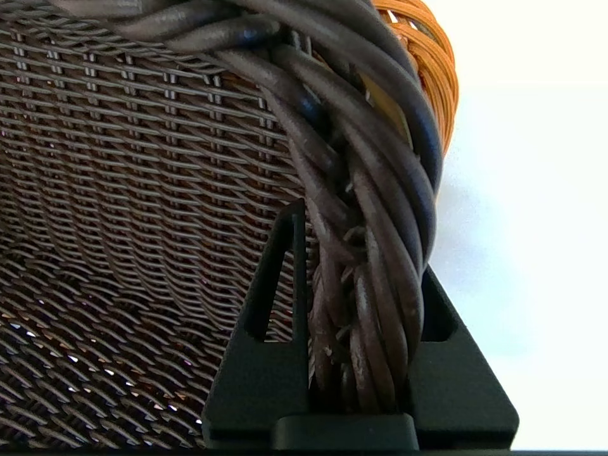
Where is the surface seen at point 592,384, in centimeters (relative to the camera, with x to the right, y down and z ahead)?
(16.1, 8.7, 23.0)

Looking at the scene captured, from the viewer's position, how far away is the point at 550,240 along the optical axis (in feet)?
0.721

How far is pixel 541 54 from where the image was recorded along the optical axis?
19.9 centimetres

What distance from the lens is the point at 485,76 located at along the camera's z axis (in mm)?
210

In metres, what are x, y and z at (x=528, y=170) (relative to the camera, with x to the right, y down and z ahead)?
(0.117, -0.030, 0.215)

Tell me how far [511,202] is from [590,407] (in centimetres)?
12.6

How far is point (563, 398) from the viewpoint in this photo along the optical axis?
0.778ft

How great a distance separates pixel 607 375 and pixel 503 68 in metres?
0.175

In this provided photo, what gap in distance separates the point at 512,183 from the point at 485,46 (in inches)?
2.82

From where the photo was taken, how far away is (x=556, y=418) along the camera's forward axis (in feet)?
0.791

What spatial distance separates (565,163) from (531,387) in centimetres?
13.2

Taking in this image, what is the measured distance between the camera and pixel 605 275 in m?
0.215

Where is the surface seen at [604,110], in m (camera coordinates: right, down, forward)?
(0.143, -0.056, 0.197)

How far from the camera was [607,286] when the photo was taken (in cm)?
21.6

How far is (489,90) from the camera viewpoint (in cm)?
21.1

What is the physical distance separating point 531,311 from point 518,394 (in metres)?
0.054

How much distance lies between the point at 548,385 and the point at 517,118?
0.154 m

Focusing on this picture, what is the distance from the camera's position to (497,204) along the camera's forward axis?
223mm
